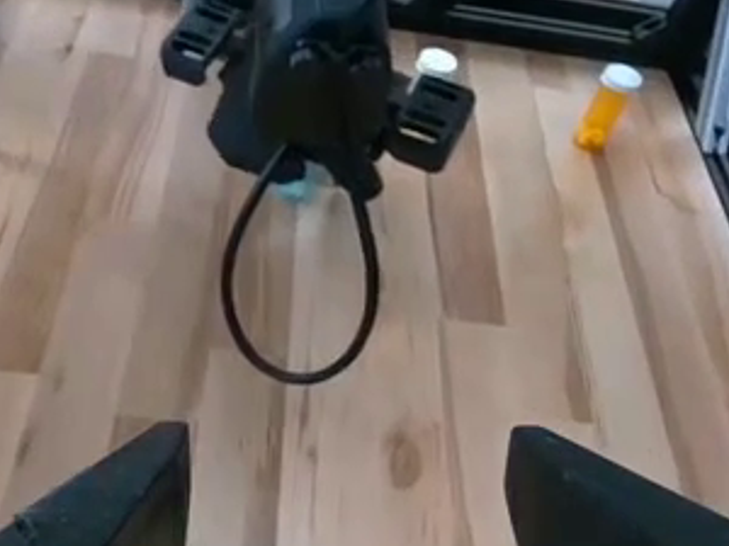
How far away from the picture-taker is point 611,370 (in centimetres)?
48.1

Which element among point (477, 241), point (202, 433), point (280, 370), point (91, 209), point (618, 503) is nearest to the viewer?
point (618, 503)

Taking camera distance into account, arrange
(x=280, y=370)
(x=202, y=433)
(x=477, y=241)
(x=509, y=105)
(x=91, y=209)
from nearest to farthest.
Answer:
(x=202, y=433) < (x=280, y=370) < (x=91, y=209) < (x=477, y=241) < (x=509, y=105)

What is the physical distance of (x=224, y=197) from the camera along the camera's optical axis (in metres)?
0.508

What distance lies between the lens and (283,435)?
15.98 inches

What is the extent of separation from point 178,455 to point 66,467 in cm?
31.1

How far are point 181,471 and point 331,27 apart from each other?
243 mm

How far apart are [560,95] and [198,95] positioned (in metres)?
0.290

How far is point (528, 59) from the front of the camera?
68.0cm

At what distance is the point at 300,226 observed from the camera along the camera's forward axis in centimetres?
50.5

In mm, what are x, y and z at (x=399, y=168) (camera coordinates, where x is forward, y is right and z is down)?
(560, 23, -72)

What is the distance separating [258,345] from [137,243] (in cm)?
10.2

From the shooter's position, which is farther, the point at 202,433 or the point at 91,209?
the point at 91,209

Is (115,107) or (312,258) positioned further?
(115,107)

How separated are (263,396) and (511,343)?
15.6cm

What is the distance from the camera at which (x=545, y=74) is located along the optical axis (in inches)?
26.44

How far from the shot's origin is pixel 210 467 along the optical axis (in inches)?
15.19

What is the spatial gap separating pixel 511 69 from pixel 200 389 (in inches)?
15.71

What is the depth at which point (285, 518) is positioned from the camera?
378mm

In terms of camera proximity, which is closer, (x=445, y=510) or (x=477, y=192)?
(x=445, y=510)

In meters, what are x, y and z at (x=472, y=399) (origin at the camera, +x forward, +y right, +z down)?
(0.447, 0.060, 0.071)

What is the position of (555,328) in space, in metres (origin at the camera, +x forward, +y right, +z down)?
(0.494, 0.116, 0.035)

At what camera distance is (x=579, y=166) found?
601 millimetres
